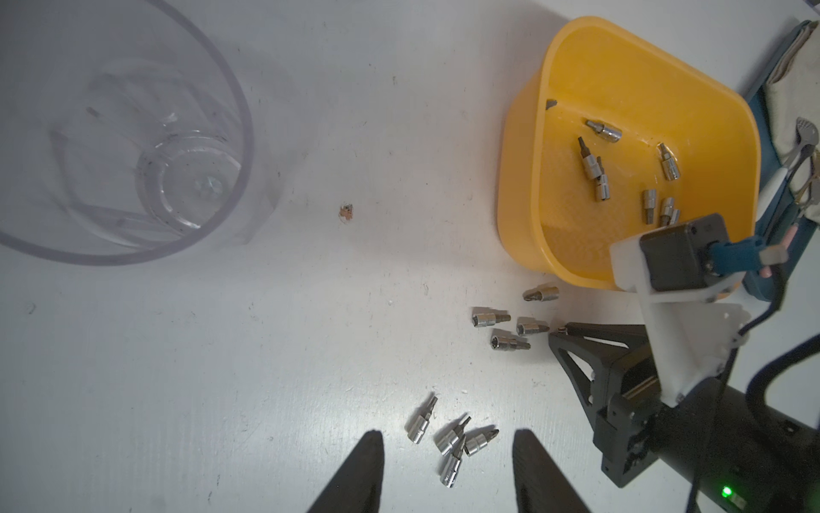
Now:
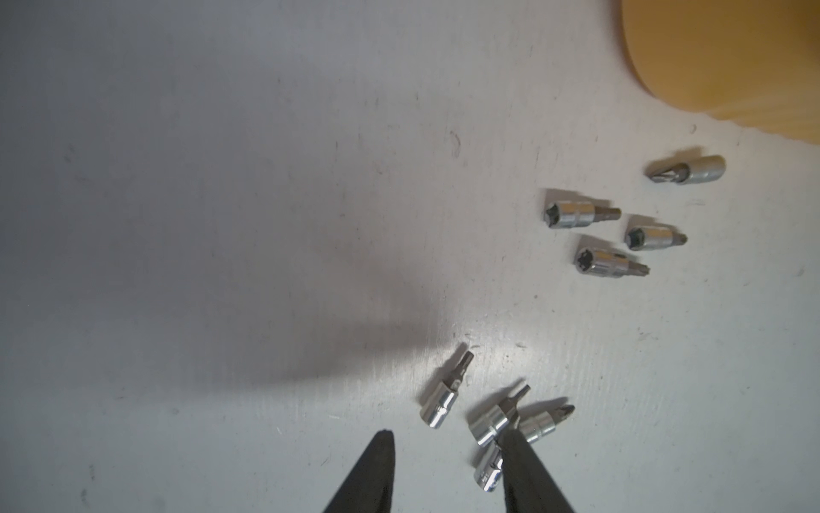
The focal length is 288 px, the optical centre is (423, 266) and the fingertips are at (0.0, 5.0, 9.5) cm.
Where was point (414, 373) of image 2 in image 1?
[404, 411]
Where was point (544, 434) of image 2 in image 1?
[480, 448]
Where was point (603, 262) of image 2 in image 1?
[503, 343]
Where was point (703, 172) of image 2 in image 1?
[549, 295]
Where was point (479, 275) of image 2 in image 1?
[439, 352]
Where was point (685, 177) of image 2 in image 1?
[540, 298]
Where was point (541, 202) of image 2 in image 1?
[470, 314]
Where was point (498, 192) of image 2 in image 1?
[447, 310]
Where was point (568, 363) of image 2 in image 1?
[493, 402]
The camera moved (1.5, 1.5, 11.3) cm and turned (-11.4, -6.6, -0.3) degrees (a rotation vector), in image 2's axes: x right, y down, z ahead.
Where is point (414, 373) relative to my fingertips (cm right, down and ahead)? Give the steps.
Same point in image 1: (404, 411)
Lens distortion: small, but non-square pixels can throw off triangulation
Depth ≈ 12.4 cm
Right of the camera ≈ -0.4 cm
Down from the camera ≈ 4.3 cm
Offset = (right, down, depth) - fingertips = (-0.4, 4.3, 12.4) - (0.0, 5.0, 9.5) = (-0.4, -0.7, 2.9) cm
Between the fingers? no
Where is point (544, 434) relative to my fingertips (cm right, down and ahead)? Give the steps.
Same point in image 1: (480, 448)
Lens distortion: small, but non-square pixels can throw off triangulation
Depth ≈ 14.1 cm
Right of the camera ≈ 5.9 cm
Down from the camera ≈ 7.7 cm
Offset = (right, down, depth) - fingertips = (5.9, 7.7, 14.1) - (0.0, 5.0, 9.5) = (5.9, 2.7, 4.6) cm
Between the fingers? no
